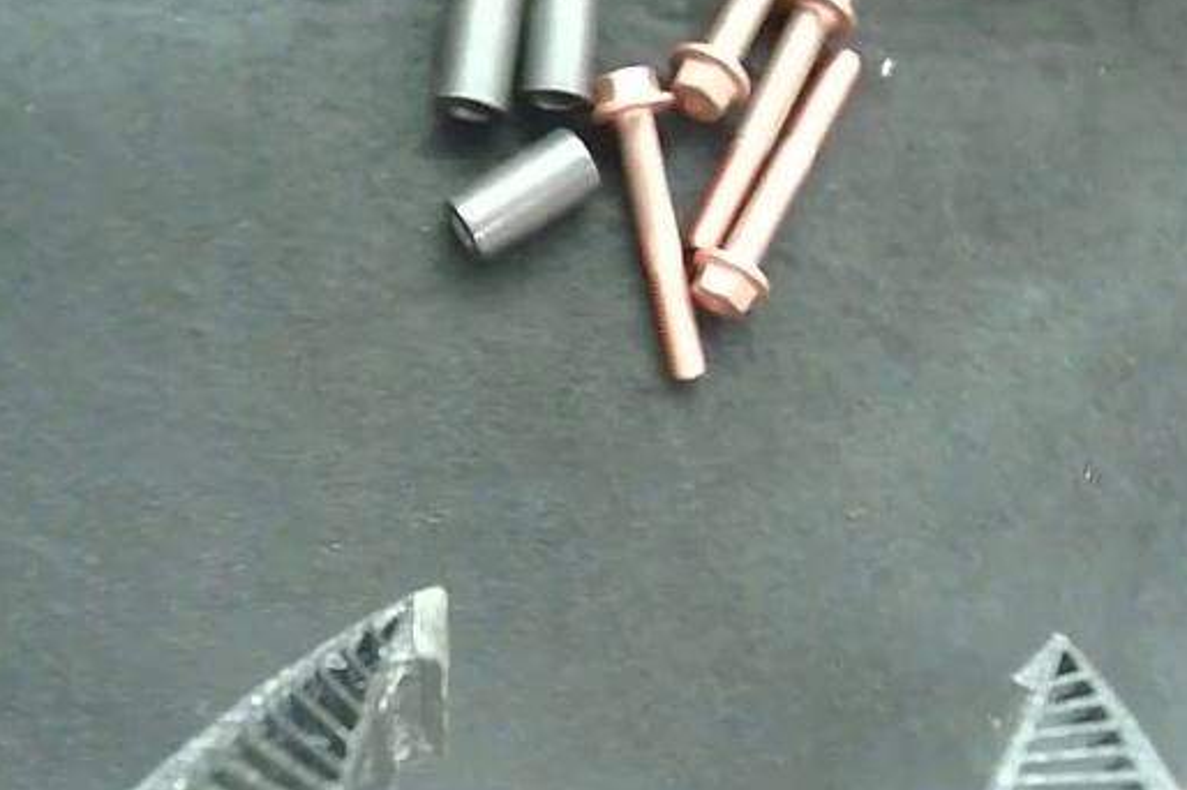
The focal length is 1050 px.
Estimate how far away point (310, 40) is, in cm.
25.3
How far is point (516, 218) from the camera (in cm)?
24.7
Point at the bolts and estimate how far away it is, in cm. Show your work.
Position in the image: (657, 225)
Endpoints: (627, 67), (665, 367)
Span in the image = √((665 − 627)² + (367 − 67)²) = 302 px
Real span ≈ 7.3 cm
Distance = focal length × real span ÷ span in the image = 1050 × 7.3 ÷ 302 = 25.4 cm
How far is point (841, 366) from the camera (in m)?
0.277
